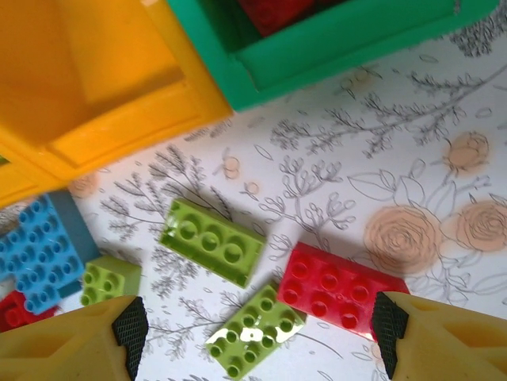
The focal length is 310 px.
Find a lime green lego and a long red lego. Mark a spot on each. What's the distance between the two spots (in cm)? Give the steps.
Lime green lego: pixel (266, 321), depth ~ 18.5 cm
Long red lego: pixel (326, 286), depth ~ 16.3 cm
Offset in the image plane ~ 4.2 cm
Depth offset = 18.5 - 16.3 = 2.2 cm
Straight-line distance = sqrt(offset in the image plane**2 + depth offset**2) = sqrt(4.2**2 + 2.2**2) = 4.7 cm
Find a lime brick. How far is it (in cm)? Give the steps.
Pixel: (200, 234)
Opposite edges: (166, 220), (256, 263)
Size in the image = sqrt((256 - 166)**2 + (263 - 220)**2) = 100 px
True size ~ 6.4 cm
Depth = focal length * true size / size in the image = 310 * 6.4 / 100 = 19.8 cm
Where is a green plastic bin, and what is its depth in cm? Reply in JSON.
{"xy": [254, 69], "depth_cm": 14.2}
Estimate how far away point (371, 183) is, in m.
0.172
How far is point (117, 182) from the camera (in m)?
0.220
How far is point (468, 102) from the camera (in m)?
0.155
